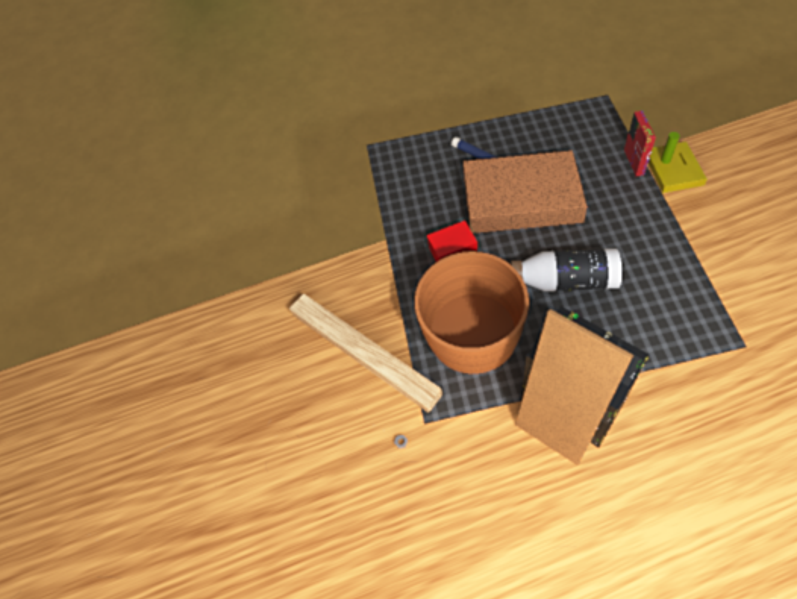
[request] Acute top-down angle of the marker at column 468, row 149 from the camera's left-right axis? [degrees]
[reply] Approx. 38°
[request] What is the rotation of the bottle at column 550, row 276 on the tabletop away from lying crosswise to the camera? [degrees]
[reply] Approx. 1°
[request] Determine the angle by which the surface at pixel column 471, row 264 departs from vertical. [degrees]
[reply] Approx. 4°
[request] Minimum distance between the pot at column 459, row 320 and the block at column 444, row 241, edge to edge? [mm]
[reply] Approx. 41 millimeters
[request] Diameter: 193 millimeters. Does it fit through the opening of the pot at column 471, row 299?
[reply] Nope
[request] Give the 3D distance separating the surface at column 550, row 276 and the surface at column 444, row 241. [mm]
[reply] Approx. 146 millimeters
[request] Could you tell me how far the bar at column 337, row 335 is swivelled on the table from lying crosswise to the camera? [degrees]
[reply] Approx. 39°
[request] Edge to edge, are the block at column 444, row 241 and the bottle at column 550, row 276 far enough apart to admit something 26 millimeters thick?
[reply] Yep
